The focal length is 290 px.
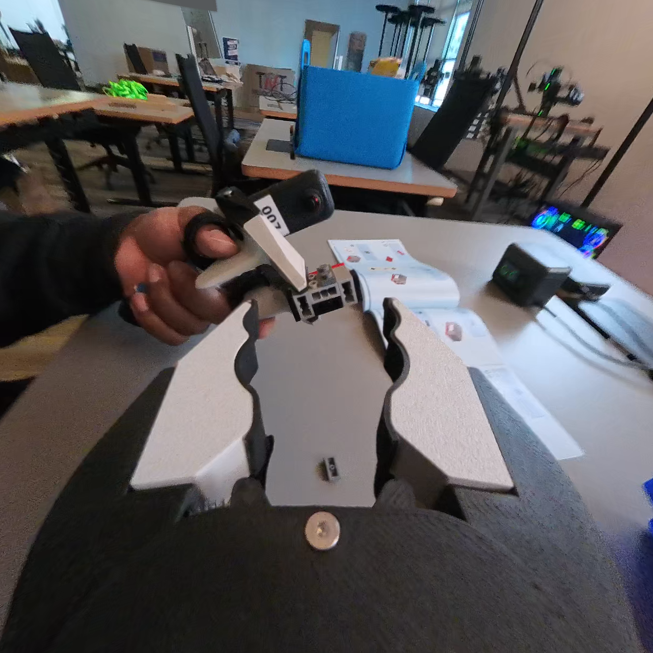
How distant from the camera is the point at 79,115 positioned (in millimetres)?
1592

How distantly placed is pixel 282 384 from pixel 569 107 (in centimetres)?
395.3

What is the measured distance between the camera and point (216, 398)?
79mm

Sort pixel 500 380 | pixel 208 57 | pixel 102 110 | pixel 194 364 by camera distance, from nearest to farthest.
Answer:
pixel 194 364, pixel 500 380, pixel 102 110, pixel 208 57

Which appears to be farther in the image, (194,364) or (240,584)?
(194,364)

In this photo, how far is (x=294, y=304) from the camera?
0.15m

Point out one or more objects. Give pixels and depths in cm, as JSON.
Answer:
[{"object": "open instruction booklet", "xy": [419, 286], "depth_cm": 36.7}, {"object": "bright blue fabric box", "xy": [354, 116], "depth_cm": 102.7}, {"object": "partly built lego assembly", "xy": [323, 293], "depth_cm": 15.4}, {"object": "pale grey table", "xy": [447, 225], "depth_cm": 61.0}]

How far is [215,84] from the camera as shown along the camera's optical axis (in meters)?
3.45

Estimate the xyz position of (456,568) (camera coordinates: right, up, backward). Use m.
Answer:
(0.021, -0.038, -0.046)

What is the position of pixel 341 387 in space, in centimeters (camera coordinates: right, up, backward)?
(1.3, -5.4, -25.9)

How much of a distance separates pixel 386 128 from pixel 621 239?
2495 mm

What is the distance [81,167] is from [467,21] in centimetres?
546.5

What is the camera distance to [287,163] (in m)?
1.04

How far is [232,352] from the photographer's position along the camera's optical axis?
0.10 meters

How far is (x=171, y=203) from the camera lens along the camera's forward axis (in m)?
2.57

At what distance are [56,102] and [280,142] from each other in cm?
109.9

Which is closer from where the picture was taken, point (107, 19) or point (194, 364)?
point (194, 364)

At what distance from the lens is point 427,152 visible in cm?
140.0
